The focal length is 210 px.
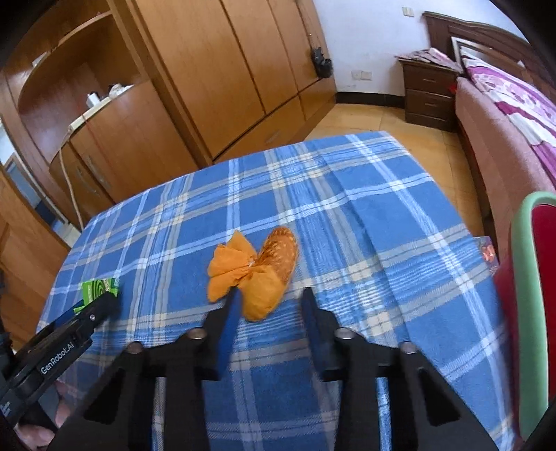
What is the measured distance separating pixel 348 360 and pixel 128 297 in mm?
201

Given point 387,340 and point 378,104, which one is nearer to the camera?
point 387,340

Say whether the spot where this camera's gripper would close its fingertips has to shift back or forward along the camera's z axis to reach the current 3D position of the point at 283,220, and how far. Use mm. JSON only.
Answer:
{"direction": "forward", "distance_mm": 47}

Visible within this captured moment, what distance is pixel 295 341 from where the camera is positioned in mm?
114

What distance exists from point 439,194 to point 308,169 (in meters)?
0.133

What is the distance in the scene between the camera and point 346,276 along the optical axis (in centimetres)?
13.0

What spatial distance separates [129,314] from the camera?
158 mm

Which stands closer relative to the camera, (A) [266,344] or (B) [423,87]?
(A) [266,344]

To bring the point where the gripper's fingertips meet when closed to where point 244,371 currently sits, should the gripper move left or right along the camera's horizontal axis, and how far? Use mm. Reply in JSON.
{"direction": "left", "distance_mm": 18}

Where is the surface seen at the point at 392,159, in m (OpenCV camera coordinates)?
(0.125, -0.082, 0.190)

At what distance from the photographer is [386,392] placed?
0.261 ft

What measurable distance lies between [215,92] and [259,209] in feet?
2.395

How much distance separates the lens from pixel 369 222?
14.9 centimetres

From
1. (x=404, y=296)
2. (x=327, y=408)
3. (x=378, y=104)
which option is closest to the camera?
(x=327, y=408)

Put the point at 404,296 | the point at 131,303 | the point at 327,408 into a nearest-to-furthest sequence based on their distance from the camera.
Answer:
the point at 327,408 → the point at 404,296 → the point at 131,303

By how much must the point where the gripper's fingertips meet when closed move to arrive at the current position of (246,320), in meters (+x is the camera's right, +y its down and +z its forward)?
(-0.018, 0.017, 0.001)

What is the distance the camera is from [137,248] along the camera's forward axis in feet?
0.700

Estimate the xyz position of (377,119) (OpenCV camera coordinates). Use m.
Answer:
(0.811, -0.918, 1.346)

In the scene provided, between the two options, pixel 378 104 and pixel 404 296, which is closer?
pixel 404 296

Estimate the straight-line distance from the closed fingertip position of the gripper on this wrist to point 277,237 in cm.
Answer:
3.7

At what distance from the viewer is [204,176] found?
0.263 m

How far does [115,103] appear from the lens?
440 millimetres

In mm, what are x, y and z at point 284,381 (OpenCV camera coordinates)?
(6, 80, 100)

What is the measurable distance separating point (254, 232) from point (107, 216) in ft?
1.029

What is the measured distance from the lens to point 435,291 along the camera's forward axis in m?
0.102

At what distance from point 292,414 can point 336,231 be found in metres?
0.125

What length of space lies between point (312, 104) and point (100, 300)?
1585mm
